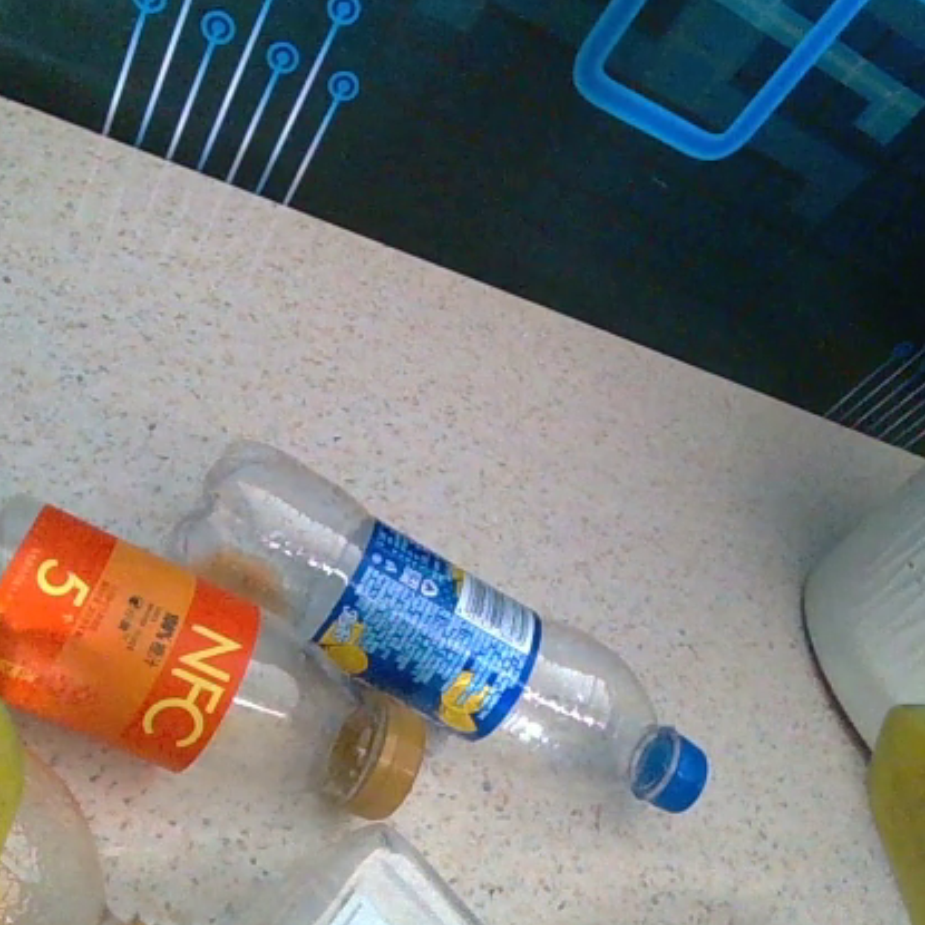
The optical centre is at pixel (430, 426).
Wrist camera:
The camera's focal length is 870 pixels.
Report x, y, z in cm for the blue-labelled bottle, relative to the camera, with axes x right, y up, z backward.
[-5.5, -3.8, -31.0]
